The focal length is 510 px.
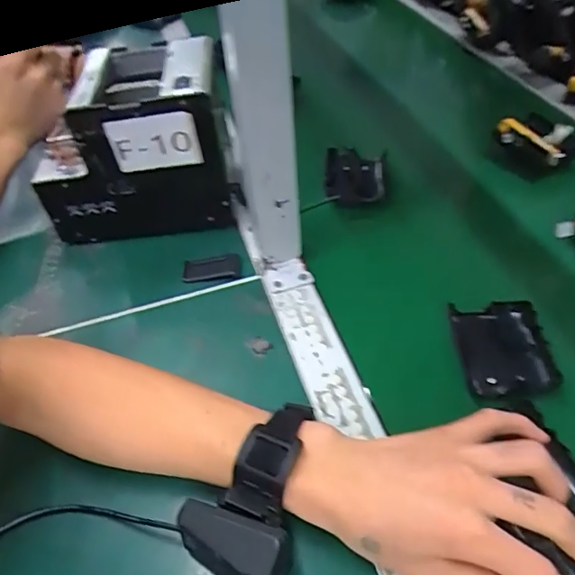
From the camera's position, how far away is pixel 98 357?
14.28 inches

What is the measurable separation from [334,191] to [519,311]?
216 millimetres

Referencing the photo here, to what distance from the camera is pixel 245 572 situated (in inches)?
11.03

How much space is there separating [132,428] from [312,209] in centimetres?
28.4

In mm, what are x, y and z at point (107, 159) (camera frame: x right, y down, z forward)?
(-162, -116, 463)

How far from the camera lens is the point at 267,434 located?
0.319m

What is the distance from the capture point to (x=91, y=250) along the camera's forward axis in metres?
0.529

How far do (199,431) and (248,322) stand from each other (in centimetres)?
13.0

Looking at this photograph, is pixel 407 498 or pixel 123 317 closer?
pixel 407 498

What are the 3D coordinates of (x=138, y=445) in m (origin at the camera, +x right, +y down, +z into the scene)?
(-0.100, 0.106, 0.343)

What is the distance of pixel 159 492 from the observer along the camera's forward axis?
1.139 ft

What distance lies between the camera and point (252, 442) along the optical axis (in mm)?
315

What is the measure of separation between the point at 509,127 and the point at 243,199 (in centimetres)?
31.3

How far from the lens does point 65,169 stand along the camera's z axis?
487mm

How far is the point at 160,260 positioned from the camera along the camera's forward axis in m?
0.515

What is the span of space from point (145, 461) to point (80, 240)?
0.268 meters

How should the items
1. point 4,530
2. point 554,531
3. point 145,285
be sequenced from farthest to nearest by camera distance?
point 145,285, point 4,530, point 554,531

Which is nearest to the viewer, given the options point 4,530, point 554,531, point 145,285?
point 554,531

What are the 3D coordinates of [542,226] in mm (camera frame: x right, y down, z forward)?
(326, -78, 658)

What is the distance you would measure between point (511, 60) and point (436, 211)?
0.300 meters

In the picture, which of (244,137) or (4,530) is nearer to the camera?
(4,530)

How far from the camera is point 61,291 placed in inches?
19.61

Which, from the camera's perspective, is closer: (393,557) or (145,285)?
(393,557)
